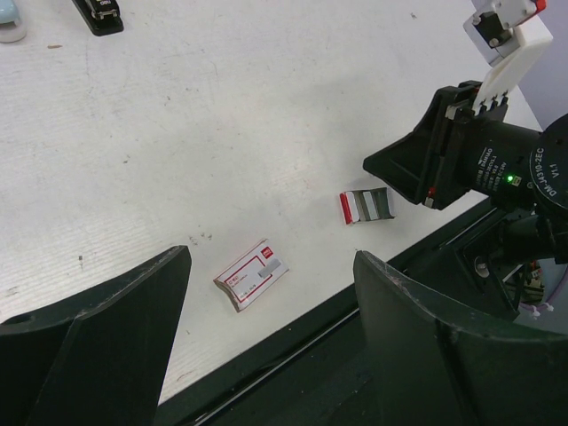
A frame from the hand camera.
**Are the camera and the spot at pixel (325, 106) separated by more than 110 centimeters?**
no

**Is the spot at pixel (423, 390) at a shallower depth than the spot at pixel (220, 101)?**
yes

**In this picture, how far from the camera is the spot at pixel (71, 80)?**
33.1 centimeters

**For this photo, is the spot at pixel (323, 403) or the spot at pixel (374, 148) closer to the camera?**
the spot at pixel (323, 403)

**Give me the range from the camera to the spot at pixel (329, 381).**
36.0 centimeters

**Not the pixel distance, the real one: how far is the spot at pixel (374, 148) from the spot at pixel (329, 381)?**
28.9 centimeters

